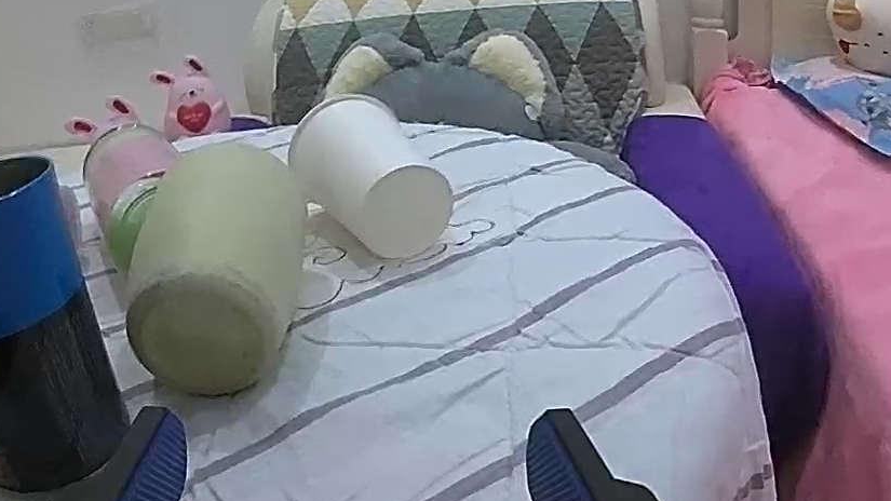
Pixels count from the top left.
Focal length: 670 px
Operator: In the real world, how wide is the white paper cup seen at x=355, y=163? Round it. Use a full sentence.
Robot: The white paper cup seen at x=355, y=163 has a width of 6 cm.
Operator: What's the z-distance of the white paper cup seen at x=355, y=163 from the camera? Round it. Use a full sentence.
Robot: In camera coordinates, the white paper cup seen at x=355, y=163 has a depth of 34 cm.
